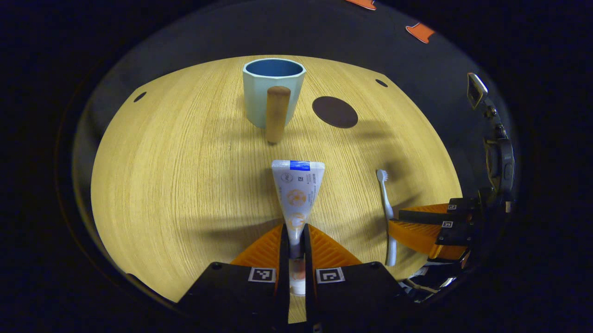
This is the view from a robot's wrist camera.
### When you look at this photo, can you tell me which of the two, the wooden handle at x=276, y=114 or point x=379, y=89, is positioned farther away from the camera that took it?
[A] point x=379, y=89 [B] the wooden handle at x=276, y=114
[A] point x=379, y=89

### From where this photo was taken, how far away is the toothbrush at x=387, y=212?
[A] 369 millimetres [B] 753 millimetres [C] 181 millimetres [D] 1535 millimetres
[C] 181 millimetres

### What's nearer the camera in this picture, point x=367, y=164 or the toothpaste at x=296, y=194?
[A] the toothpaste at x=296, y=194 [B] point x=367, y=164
[A] the toothpaste at x=296, y=194

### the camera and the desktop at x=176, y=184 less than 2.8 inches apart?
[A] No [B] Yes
[A] No

